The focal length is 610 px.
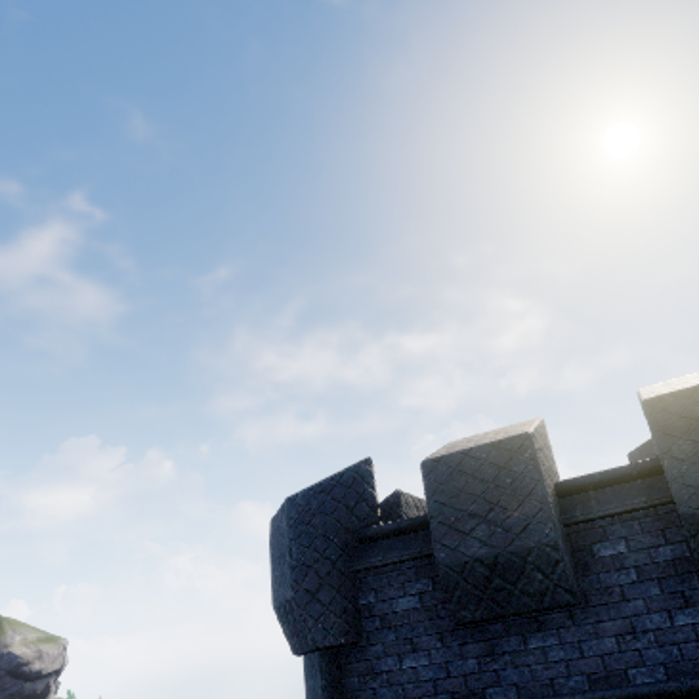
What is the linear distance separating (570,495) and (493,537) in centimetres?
107

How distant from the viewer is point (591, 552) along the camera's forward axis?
6.36 metres

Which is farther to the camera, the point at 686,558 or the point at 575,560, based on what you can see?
the point at 575,560

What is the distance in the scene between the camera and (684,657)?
563cm

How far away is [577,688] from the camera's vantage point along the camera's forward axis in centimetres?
599

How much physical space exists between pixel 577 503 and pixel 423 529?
1908 mm

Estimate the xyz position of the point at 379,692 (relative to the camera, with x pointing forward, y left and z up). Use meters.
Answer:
(6.97, -0.37, -3.94)

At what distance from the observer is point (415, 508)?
34.8 feet

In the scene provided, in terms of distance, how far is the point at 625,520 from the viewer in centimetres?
630

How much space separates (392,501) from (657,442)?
513 centimetres

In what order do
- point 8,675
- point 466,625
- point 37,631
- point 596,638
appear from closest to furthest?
point 596,638 < point 466,625 < point 8,675 < point 37,631

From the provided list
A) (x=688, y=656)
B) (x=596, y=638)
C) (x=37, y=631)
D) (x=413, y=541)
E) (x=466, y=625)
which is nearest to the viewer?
(x=688, y=656)

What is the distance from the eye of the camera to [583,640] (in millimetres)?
6112

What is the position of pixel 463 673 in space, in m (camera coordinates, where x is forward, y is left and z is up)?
(6.58, -1.27, -3.56)

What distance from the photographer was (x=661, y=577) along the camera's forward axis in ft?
19.5

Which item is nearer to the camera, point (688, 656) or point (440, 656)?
point (688, 656)

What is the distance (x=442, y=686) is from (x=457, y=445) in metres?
2.67

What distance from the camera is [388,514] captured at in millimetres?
10147

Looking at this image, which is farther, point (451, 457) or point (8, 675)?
point (8, 675)

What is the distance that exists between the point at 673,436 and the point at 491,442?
1888mm

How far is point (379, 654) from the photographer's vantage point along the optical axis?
7121mm

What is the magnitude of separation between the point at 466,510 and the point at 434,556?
2.97 ft

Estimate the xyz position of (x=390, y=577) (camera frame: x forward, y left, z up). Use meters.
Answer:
(7.38, -0.53, -2.79)
